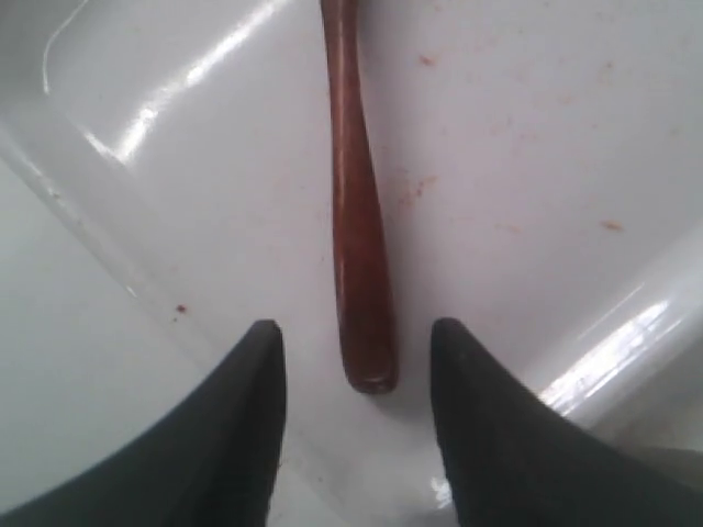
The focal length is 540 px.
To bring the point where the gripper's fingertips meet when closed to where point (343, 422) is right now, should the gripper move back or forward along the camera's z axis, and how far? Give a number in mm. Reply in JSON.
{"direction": "forward", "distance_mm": 42}

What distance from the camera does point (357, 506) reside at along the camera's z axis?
16.5 centimetres

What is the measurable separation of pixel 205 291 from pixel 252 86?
0.06m

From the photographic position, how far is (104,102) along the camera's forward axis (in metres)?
0.17

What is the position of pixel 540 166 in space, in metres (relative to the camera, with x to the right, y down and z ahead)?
(0.053, -0.020, 0.152)

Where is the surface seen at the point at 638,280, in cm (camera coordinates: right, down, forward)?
(7.9, 1.1, 14.9)

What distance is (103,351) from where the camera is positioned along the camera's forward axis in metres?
0.17

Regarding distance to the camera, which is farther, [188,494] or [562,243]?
[562,243]

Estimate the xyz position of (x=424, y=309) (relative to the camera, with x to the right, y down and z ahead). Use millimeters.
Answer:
(21, 20, 155)

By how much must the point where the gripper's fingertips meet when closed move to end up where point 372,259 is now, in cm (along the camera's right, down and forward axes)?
(0.7, -2.6, 2.2)

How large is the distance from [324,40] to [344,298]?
75mm

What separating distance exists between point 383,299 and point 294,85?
6.8cm

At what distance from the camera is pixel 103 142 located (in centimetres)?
16.5

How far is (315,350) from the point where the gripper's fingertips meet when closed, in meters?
0.04

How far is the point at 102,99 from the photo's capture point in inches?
6.49

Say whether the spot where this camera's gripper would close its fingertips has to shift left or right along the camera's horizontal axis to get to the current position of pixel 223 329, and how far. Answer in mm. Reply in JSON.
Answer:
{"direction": "left", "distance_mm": 38}

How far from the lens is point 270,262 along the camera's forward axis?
0.16 m

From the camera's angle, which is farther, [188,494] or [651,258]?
[651,258]

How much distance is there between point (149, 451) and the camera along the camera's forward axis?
0.08 metres

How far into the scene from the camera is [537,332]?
0.15 m

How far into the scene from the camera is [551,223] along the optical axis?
0.496ft

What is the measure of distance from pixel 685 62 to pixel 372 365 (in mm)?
119

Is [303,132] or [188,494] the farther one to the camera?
[303,132]

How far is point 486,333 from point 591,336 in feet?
0.09

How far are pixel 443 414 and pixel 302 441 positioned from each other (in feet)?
0.27
